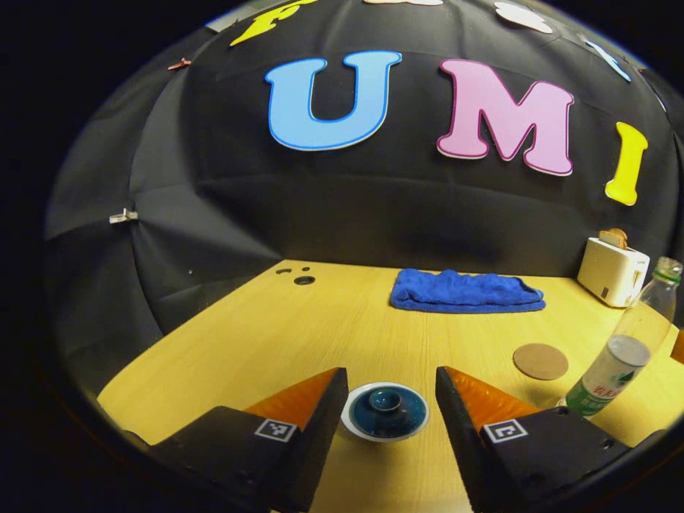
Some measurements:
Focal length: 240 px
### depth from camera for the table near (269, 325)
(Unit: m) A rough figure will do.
0.42 metres

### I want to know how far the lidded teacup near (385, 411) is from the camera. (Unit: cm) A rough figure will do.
16 centimetres

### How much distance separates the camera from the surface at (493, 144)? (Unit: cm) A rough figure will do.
40 centimetres

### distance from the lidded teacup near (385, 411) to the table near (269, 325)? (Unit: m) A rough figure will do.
0.31 metres

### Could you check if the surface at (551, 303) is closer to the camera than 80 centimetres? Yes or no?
yes

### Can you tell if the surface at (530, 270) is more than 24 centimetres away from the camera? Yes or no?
yes

